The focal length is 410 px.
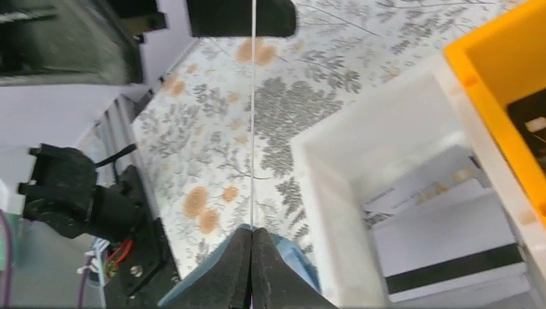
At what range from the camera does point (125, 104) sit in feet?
2.377

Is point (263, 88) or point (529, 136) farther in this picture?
point (263, 88)

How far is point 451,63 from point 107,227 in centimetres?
41.0

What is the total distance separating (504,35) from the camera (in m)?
0.257

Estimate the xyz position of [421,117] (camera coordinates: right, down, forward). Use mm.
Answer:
(106, -26, 300)

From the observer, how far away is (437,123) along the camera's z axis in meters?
0.311

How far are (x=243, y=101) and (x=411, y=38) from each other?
0.682ft

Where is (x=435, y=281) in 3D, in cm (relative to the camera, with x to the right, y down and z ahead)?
(10.8, 8.5, 27.2)

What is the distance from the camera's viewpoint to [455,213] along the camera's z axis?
28.4cm

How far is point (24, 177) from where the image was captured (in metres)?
0.414

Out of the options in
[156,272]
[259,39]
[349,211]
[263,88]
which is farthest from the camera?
[259,39]

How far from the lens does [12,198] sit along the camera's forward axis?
1.326 feet

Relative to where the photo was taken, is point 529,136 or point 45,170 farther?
point 45,170

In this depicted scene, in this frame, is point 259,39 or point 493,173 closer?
point 493,173

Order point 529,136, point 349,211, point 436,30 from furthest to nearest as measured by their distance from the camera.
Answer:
point 436,30
point 349,211
point 529,136

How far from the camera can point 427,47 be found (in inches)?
14.99

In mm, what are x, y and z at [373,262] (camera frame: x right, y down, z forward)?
(76, 83, 313)

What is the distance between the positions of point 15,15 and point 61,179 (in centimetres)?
32.8

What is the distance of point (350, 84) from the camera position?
417mm

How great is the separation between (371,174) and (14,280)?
0.675 meters

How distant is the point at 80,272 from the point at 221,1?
0.493 m

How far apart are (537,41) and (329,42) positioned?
231mm

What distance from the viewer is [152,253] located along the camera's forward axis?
18.67 inches
